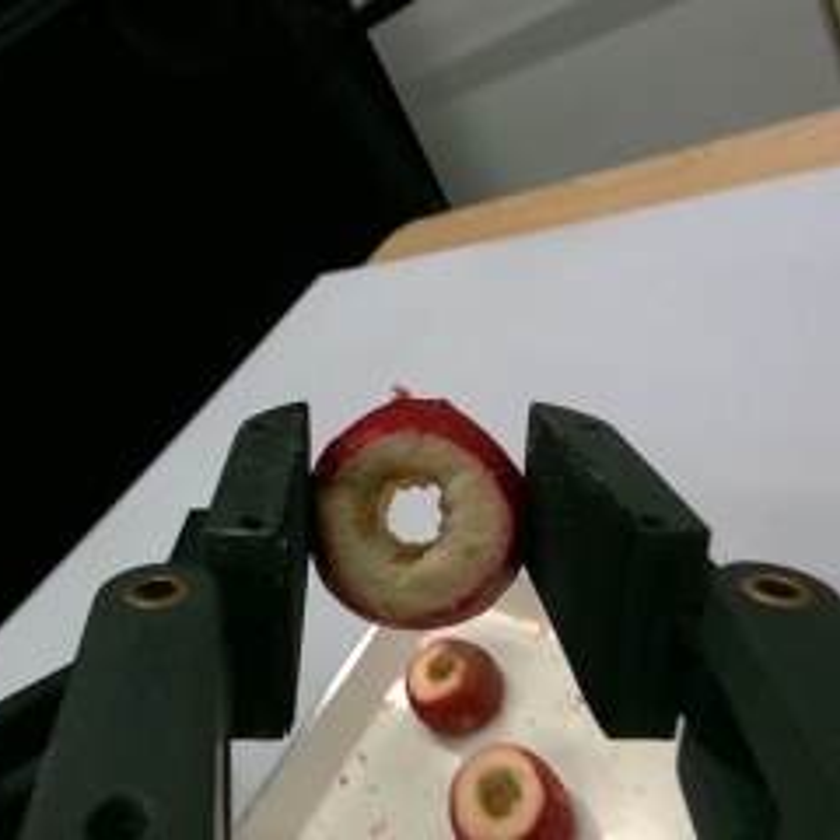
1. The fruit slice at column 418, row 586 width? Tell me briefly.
0.022 metres, roughly.
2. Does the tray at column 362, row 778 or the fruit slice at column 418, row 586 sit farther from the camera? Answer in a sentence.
The tray is the farther one.
